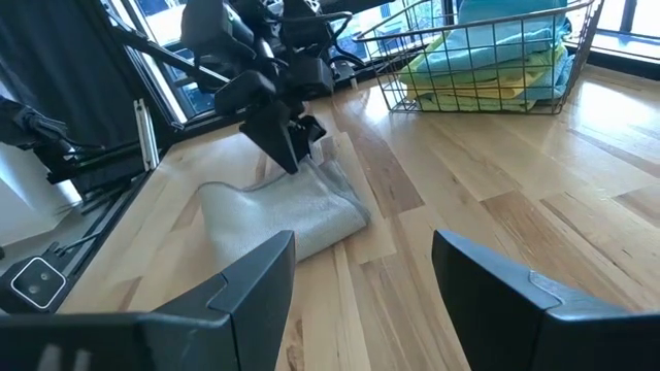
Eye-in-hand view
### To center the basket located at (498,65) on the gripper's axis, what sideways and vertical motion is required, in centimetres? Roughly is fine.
It's 19 cm to the right and 5 cm up.

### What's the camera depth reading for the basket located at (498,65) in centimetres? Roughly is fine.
I'd estimate 41 cm.

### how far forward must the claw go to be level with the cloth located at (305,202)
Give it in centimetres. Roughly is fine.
25 cm ahead.

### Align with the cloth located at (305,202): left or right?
Left, no doubt.

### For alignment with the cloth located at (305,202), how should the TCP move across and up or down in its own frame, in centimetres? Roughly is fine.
Aligning the claw with the cloth located at (305,202) in the gripper's frame takes 5 cm to the left and 9 cm down.

